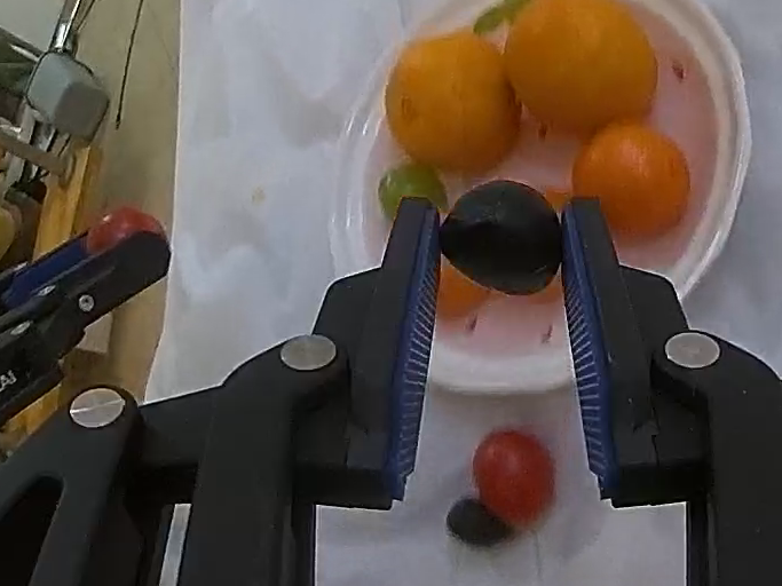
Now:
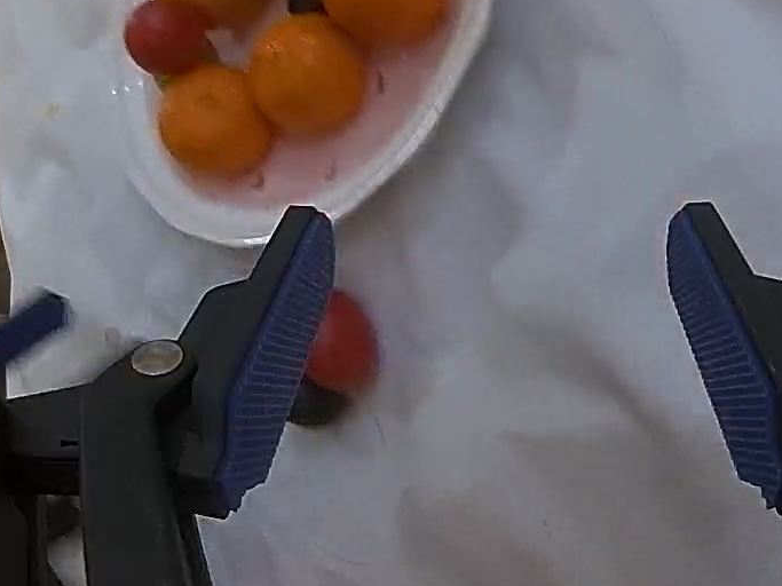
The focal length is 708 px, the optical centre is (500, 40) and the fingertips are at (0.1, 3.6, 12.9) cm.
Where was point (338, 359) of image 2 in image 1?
[514, 492]
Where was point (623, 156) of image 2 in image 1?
out of view
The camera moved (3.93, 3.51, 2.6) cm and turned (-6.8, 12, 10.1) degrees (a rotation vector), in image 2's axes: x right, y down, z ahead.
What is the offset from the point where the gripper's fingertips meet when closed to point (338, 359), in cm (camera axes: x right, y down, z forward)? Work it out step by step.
Match in image 1: (514, 492)
Lens distortion: too large to triangulate
Depth ≈ 21.2 cm
Right of the camera ≈ -5.3 cm
Down from the camera ≈ 10.5 cm
From the fingertips = (right, down, depth) − fingertips = (-5.3, 10.5, 21.2) − (0.1, 3.6, 12.9) = (-5.4, 6.9, 8.3) cm
Would closing now pinch that exact spot? no
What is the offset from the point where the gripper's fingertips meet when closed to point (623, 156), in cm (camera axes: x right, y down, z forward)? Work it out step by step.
Match in image 1: out of view, so can't triangulate
Depth ≈ 19.8 cm
Right of the camera = (x − centre x) × depth / focal length = (623 − 500) × 19.8 / 708 = 3.4 cm
Down from the camera = (y − centre y) × depth / focal length = (156 − 40) × 19.8 / 708 = 3.2 cm
From the fingertips = (right, down, depth) − fingertips = (3.4, 3.2, 19.8) − (0.1, 3.6, 12.9) = (3.3, -0.4, 6.9) cm
Would closing now pinch that exact spot? no
